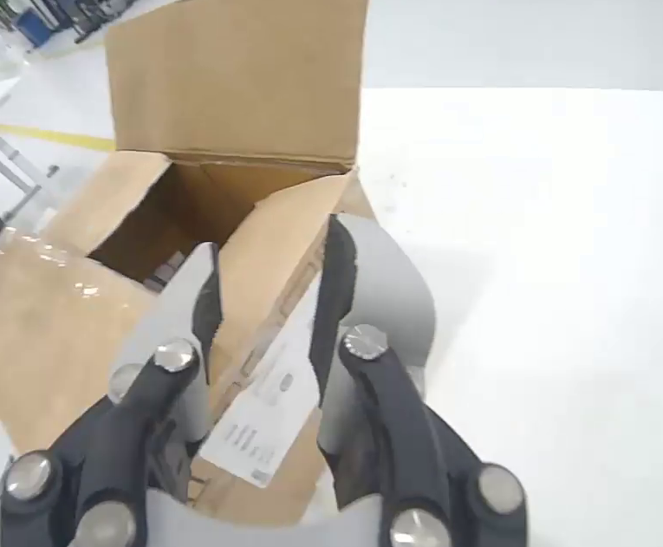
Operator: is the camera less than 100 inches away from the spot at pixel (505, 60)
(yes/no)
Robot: yes
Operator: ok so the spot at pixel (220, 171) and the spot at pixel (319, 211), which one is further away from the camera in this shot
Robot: the spot at pixel (220, 171)
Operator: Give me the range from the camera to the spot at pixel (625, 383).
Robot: 11.0 inches
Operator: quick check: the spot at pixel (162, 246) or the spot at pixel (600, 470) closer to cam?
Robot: the spot at pixel (600, 470)
